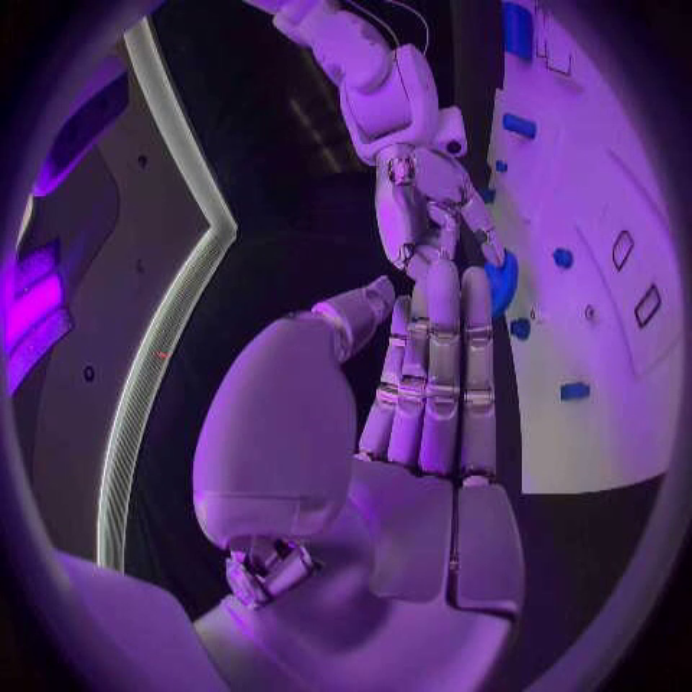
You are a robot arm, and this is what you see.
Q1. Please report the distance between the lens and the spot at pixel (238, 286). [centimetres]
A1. It's about 105.8 cm away.

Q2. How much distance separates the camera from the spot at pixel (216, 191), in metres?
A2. Maybe 1.247 m.

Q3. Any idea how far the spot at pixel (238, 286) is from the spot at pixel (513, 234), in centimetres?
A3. roughly 126.3 cm

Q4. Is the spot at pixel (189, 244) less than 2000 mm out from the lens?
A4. Yes

